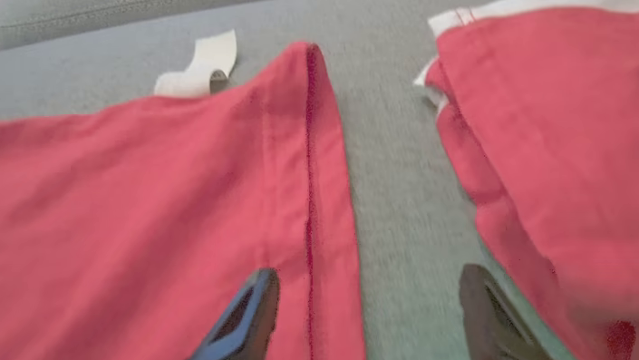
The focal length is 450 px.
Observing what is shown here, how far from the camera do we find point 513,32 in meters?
0.167

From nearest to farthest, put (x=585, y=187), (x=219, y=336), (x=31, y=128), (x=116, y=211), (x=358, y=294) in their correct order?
(x=219, y=336)
(x=585, y=187)
(x=358, y=294)
(x=116, y=211)
(x=31, y=128)

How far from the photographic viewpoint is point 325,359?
0.381ft

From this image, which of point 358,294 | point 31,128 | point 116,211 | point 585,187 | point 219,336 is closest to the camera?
point 219,336

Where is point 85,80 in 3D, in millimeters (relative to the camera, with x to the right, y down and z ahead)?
(-123, -51, 255)

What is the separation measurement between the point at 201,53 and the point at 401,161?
5.60 inches

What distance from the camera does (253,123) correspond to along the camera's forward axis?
0.588 ft

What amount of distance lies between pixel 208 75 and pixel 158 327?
5.15 inches

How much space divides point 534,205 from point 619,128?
0.033 m

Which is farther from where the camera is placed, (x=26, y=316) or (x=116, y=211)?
(x=116, y=211)

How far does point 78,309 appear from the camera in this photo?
0.438 ft

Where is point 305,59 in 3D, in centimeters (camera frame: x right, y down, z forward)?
(-0.5, -4.8, 19.0)

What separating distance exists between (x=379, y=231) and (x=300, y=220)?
2.6cm

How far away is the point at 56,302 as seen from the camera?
13.9cm

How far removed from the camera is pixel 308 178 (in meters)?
0.163

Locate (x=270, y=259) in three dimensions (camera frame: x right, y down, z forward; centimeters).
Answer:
(-1.5, 2.5, 13.7)

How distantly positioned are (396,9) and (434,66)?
0.353 ft

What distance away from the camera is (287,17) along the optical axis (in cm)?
28.7

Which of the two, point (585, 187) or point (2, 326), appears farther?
point (2, 326)

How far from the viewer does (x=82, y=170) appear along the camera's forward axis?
182mm

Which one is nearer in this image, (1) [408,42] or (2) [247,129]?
(2) [247,129]

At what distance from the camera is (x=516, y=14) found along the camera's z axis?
0.176m

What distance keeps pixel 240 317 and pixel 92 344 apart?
2.50 inches
